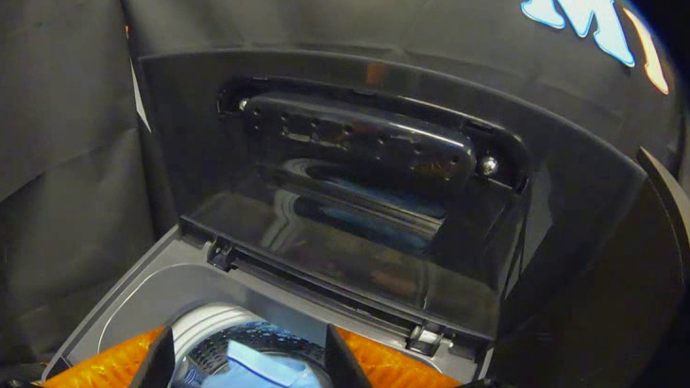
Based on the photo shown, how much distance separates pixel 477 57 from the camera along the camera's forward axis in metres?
0.585

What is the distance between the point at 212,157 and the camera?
0.247 metres

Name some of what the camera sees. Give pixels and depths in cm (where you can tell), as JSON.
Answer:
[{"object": "drum", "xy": [200, 348]}, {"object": "washer", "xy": [172, 278], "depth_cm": 28.3}]

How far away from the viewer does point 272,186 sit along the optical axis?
0.813 ft

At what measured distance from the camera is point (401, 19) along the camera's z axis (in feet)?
1.854

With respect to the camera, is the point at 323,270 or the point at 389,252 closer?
the point at 389,252

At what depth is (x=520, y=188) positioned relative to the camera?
17.2cm

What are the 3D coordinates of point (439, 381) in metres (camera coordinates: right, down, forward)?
(0.042, 0.077, 0.092)

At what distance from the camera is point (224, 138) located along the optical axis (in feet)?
0.745

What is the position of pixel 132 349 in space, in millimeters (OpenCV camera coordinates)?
(-83, 75, 90)

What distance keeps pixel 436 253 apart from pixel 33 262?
0.792 meters

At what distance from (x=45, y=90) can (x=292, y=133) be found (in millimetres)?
557

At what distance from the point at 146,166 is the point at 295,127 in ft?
1.992

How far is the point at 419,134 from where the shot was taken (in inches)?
6.67

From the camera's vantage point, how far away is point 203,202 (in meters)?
0.297

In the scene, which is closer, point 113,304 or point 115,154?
point 113,304

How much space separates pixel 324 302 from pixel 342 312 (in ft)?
0.074

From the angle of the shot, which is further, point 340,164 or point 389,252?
point 389,252
